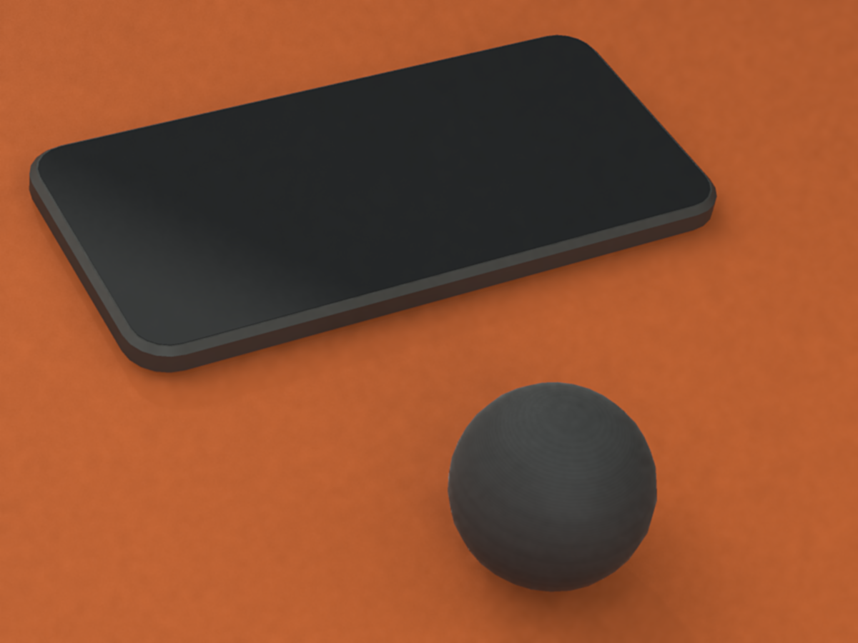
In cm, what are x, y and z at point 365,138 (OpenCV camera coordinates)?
(-1.6, -4.5, 56.4)

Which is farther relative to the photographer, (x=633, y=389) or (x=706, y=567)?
(x=633, y=389)

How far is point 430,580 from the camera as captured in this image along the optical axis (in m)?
0.474

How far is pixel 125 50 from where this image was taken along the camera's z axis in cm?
59.1

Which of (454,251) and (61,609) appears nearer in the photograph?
(61,609)

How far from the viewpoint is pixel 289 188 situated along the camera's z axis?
21.50 inches

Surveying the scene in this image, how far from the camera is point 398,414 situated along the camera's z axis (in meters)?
0.508

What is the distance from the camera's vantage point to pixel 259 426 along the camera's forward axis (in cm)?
50.0

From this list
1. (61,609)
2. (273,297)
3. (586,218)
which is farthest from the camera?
(586,218)

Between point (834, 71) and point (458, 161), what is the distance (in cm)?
12.3

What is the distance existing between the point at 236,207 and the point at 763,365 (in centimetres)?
12.9

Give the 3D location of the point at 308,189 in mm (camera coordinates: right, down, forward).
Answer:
(-29, -32, 547)

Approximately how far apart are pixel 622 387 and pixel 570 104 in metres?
0.094

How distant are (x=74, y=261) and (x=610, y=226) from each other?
128 mm

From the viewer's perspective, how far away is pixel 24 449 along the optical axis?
486 millimetres

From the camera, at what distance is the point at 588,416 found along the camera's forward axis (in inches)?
17.88

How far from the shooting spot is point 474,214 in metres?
0.548
